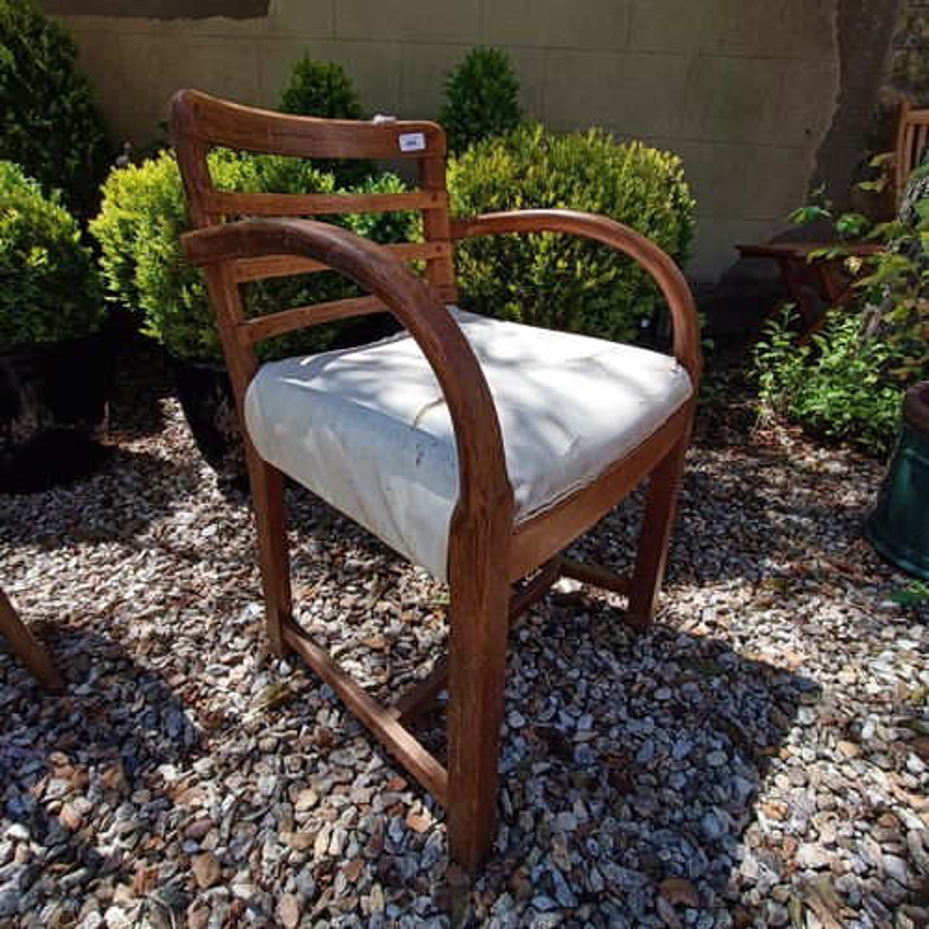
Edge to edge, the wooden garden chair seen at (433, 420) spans 20.7 inches.
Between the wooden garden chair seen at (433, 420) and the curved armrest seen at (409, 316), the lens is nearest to the curved armrest.
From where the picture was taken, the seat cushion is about 31.4 inches away.
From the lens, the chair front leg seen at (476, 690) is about 31.4 inches away.
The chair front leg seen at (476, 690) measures 2.1 inches across.
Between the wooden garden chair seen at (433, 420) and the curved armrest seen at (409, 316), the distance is 5.4 inches.
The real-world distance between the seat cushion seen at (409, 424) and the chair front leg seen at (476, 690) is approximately 10.9 inches.
